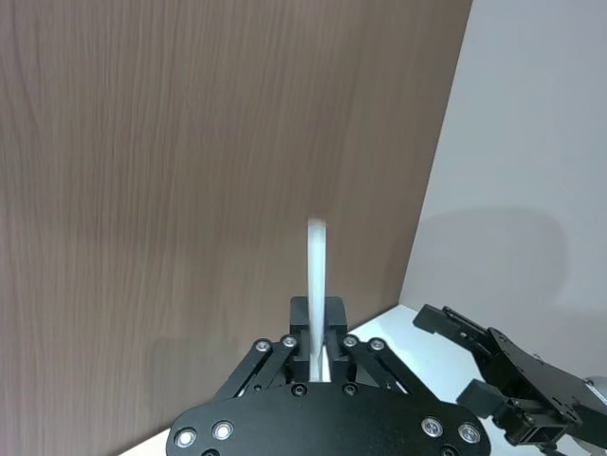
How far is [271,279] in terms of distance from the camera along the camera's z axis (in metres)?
0.432

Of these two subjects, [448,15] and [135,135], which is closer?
[135,135]

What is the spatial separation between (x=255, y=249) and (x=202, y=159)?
0.388 feet

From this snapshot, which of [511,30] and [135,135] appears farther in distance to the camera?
[511,30]

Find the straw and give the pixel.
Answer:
(316, 284)

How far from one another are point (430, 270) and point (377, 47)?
1.443ft

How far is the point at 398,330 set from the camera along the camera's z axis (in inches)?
27.75

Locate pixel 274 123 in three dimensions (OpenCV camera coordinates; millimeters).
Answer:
(-29, -106, 367)

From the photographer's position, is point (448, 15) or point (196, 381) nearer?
point (196, 381)

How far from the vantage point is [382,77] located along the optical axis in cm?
48.3

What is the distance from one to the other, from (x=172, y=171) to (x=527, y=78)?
56.8 cm

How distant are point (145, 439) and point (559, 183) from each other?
66.0cm

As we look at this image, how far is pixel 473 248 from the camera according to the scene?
676 mm

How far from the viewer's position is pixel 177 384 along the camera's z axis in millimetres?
378

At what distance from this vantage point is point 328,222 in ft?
1.593

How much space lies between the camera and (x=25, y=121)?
22.0 cm

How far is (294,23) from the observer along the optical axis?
35.0cm

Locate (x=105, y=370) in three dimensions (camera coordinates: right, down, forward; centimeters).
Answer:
(-16.5, 11.5, 30.9)
